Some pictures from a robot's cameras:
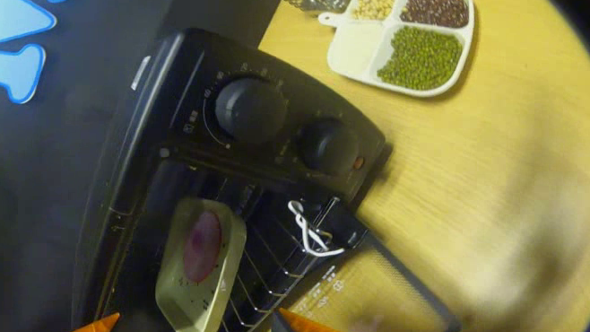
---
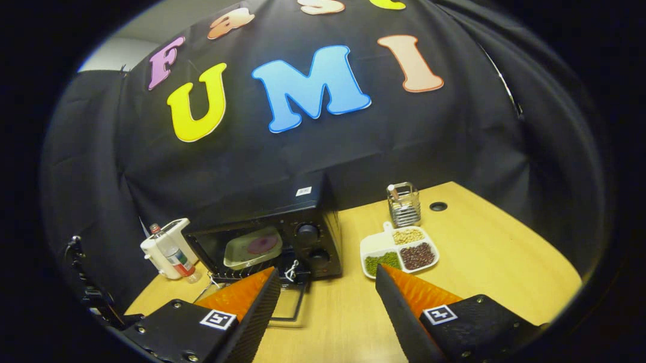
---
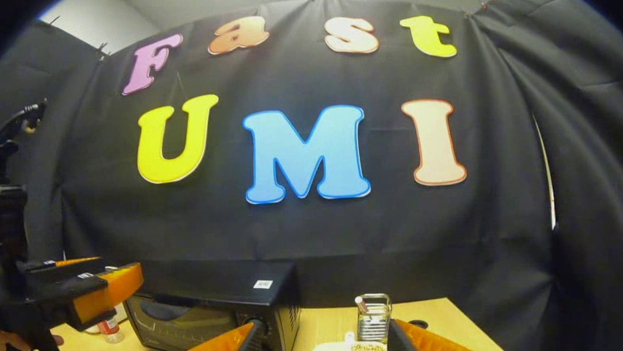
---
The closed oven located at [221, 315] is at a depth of 0.315 metres.
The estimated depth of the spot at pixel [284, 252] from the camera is 0.640 metres.
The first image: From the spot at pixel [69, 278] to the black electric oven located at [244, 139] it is 0.610 metres.
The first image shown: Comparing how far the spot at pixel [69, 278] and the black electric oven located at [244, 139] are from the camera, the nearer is the black electric oven located at [244, 139].
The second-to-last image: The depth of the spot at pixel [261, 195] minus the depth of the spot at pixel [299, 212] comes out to 0.142 metres.
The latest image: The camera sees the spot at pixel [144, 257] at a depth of 0.680 metres.
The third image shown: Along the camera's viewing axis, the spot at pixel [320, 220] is 0.646 metres out.
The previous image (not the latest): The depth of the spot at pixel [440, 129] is 0.537 metres.
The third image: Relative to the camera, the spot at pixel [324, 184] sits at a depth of 0.654 metres.
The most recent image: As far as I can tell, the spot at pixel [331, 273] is 0.620 metres from the camera.
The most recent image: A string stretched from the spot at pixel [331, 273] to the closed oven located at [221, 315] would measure 0.366 metres.
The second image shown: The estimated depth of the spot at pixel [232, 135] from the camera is 0.593 metres.
